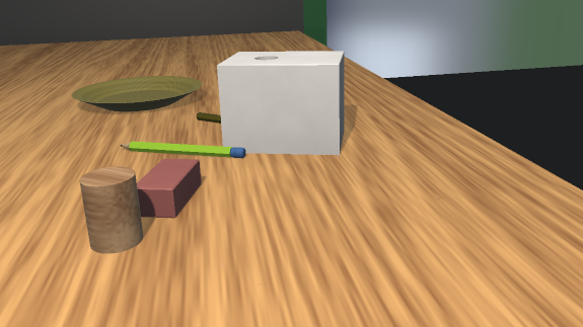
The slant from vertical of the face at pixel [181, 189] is 1°.
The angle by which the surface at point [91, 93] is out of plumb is 61°.
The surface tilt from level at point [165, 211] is 90°.
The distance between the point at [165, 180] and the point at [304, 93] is 5.0 inches.
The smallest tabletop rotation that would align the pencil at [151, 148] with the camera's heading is 75°.
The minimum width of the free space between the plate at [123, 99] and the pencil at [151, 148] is 3.8 inches.
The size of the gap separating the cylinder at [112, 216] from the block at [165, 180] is 0.5 inches.
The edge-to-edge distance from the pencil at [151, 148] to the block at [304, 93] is 0.2 inches.
